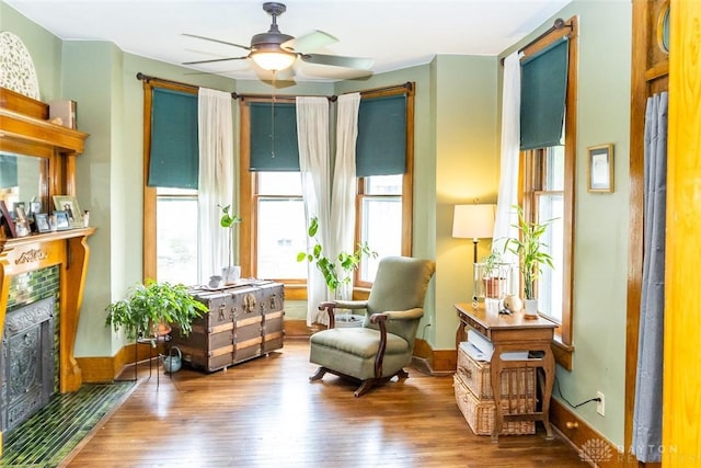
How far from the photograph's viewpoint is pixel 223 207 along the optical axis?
5.21 meters

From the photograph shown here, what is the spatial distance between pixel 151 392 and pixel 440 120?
335 centimetres

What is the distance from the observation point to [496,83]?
181 inches

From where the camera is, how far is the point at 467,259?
15.3 feet

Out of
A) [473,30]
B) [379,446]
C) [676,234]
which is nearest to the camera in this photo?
[676,234]

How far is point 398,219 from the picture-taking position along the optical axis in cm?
536

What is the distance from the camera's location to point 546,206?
3.93m

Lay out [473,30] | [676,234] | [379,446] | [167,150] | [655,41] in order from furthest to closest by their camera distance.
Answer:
[167,150]
[473,30]
[379,446]
[655,41]
[676,234]

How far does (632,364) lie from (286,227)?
151 inches

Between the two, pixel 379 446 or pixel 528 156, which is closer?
pixel 379 446

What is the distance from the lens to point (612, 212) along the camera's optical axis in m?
2.85

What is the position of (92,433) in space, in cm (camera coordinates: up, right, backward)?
(-131, -169, -336)

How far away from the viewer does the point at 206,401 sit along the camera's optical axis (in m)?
3.93

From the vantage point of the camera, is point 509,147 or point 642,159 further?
point 509,147

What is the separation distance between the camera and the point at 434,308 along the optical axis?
15.4 feet

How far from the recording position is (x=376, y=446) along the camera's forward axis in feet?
10.6

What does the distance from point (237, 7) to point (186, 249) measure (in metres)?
2.57

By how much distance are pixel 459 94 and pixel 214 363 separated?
3236 mm

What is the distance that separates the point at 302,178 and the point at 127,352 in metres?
2.39

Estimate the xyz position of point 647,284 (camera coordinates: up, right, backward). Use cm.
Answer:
(-23, 136, -235)

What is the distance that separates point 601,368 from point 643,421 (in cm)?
61

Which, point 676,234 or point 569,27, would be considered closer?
point 676,234

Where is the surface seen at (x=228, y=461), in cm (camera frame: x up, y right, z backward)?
(-134, -72, -302)
